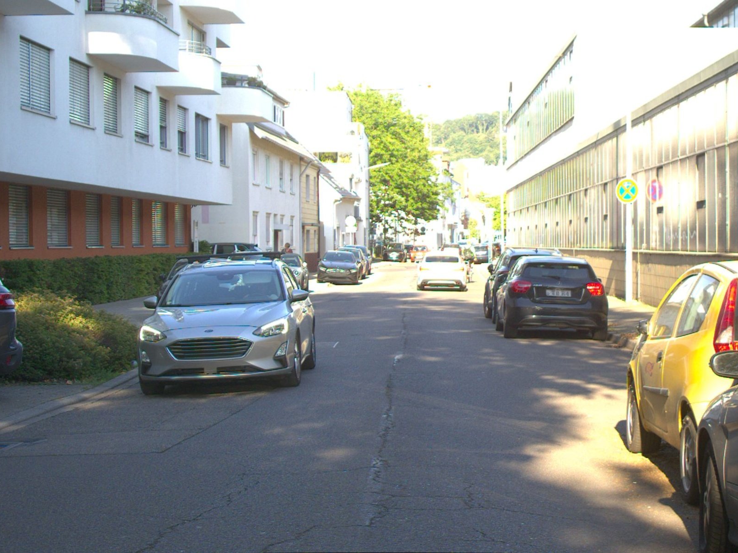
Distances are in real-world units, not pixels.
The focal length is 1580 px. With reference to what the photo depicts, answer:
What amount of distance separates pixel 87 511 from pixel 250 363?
7751mm

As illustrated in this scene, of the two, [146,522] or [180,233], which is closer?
[146,522]

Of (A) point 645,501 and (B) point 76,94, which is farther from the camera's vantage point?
(B) point 76,94

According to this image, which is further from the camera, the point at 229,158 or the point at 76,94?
the point at 229,158

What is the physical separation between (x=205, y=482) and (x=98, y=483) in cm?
76

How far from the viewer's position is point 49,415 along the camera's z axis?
15962 mm

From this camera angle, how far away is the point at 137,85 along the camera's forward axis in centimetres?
4290

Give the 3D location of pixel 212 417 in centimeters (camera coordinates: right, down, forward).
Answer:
(-153, 138, 1547)

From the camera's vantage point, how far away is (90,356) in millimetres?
19732

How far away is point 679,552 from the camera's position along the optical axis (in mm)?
8333

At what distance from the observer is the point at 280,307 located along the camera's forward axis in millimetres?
18385

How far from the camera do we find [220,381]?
57.4ft

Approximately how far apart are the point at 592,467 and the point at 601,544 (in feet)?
9.91

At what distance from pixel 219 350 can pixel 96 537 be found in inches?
346

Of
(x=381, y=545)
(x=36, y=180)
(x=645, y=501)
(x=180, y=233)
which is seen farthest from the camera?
(x=180, y=233)

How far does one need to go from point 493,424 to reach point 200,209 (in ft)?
152

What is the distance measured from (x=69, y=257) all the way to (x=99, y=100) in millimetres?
4534

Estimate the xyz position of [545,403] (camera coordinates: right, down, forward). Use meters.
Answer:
(1.79, 1.28, 16.01)

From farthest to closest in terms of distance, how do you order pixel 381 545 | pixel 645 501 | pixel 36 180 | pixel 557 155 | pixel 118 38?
pixel 557 155, pixel 118 38, pixel 36 180, pixel 645 501, pixel 381 545

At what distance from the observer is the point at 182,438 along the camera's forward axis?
1359 centimetres

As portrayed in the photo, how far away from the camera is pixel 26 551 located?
8484 mm

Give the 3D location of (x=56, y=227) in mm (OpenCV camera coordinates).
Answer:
(-7973, -1240, 40364)

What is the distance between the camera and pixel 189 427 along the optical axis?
1453 cm
